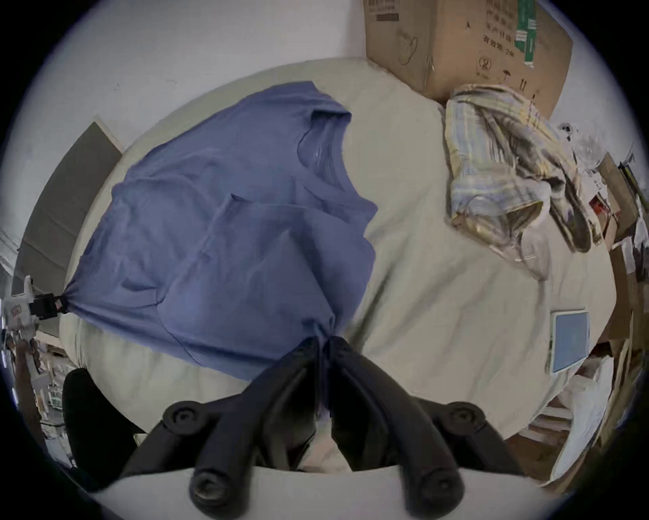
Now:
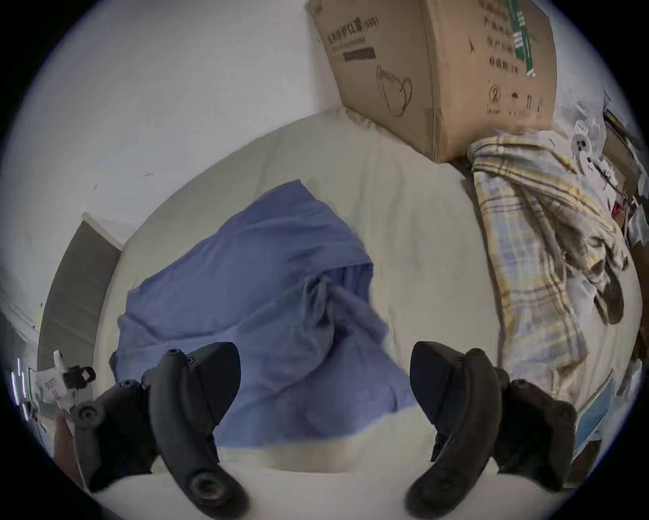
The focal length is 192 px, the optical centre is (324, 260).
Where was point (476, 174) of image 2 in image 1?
[450, 101]
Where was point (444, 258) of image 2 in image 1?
[406, 128]
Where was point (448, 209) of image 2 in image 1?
[420, 113]
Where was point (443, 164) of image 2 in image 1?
[429, 98]
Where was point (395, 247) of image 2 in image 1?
[370, 117]
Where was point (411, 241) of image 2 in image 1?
[383, 117]
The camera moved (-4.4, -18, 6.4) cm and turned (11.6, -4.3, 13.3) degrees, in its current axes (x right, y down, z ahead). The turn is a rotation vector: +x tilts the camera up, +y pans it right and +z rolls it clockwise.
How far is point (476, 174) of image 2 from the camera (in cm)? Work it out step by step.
Match in image 1: (450, 101)
Lens distortion: too large to triangulate
Depth by eye ≈ 22.5 cm
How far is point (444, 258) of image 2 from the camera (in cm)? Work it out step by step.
Match in image 1: (406, 128)
Lens distortion: too large to triangulate
Depth by eye ≈ 20.7 cm
